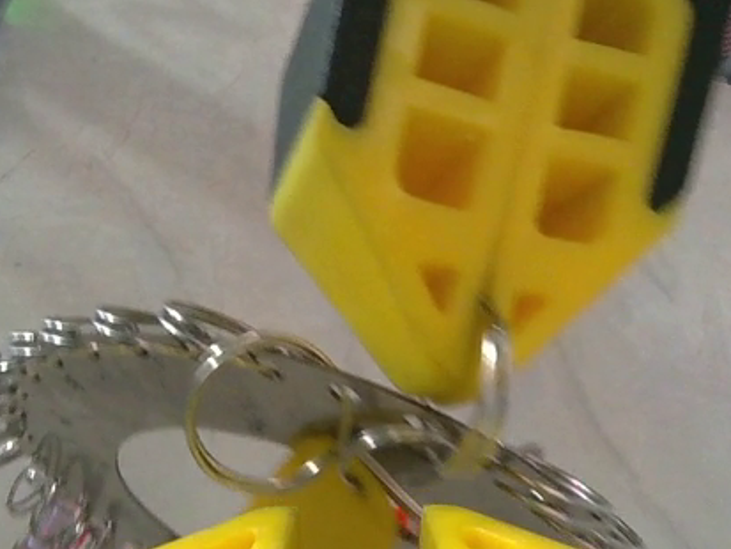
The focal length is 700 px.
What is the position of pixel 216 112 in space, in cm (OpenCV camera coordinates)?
(-9.1, -9.9, 42.4)

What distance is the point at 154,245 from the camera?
0.352m

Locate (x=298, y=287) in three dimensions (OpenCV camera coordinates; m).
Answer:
(-0.036, 0.007, 0.372)

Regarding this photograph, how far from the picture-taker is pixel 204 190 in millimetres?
385

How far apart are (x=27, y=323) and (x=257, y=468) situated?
4.75 inches

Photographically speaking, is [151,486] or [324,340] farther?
[324,340]

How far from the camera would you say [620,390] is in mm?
423

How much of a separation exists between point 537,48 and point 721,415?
0.433 m

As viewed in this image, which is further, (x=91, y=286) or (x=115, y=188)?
(x=115, y=188)

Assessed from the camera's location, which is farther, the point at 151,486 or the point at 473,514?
the point at 151,486

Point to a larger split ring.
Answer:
[257,413]

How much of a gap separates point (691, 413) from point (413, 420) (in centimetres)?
39.4

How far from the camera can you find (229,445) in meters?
0.306

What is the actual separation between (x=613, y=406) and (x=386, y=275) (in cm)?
36.8

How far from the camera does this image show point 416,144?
85 mm

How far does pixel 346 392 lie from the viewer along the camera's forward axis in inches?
4.04

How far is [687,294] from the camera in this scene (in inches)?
19.81

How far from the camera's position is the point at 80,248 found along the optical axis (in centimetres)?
33.5
